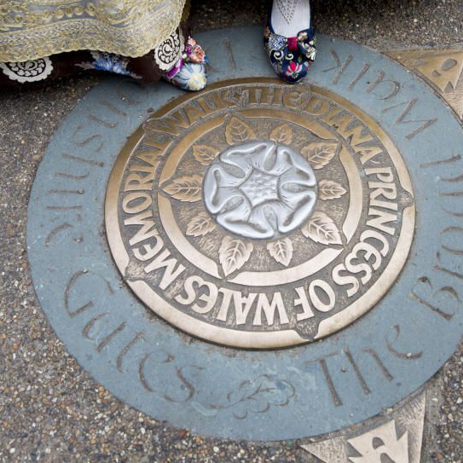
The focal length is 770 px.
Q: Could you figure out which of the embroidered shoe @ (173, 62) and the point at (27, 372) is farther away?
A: The embroidered shoe @ (173, 62).
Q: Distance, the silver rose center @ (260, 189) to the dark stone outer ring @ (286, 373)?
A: 0.29 m.
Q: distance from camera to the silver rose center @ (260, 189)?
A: 1.24 m.
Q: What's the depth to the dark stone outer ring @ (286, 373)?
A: 1.12 m.
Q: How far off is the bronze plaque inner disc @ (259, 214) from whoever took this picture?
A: 1.22 m.
